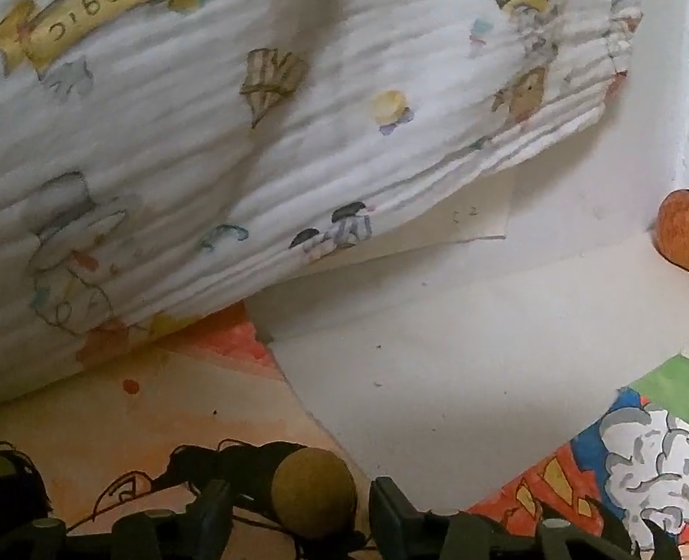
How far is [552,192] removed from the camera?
1.016 ft

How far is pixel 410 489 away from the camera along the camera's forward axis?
0.556 ft

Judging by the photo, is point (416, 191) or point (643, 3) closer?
point (416, 191)

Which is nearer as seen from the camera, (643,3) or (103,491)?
(103,491)

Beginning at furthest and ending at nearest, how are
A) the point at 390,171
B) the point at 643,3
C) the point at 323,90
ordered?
1. the point at 643,3
2. the point at 390,171
3. the point at 323,90

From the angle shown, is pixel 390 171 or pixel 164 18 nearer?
pixel 164 18

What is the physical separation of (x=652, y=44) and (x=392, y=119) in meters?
0.26

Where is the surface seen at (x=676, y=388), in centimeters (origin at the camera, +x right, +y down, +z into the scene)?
(16.8, 4.6, 21.4)

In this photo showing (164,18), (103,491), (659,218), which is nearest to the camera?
(164,18)

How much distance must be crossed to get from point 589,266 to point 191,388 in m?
0.27

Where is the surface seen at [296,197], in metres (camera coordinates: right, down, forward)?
(-0.019, -0.033, 0.204)

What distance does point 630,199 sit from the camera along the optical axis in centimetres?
35.4

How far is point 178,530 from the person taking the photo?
0.09 meters

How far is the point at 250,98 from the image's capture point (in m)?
0.17

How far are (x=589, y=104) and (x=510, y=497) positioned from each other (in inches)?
8.65

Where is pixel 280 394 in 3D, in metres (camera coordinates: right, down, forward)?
(-0.027, 0.048, 0.210)

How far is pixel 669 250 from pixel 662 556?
0.893 feet

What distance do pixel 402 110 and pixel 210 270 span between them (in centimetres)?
10.2

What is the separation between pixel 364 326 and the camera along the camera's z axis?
254 mm

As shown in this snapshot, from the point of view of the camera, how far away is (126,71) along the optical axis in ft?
0.47

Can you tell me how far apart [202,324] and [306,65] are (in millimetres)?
119

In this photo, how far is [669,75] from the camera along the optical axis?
32.9 cm

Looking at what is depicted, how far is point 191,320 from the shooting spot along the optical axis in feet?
0.66
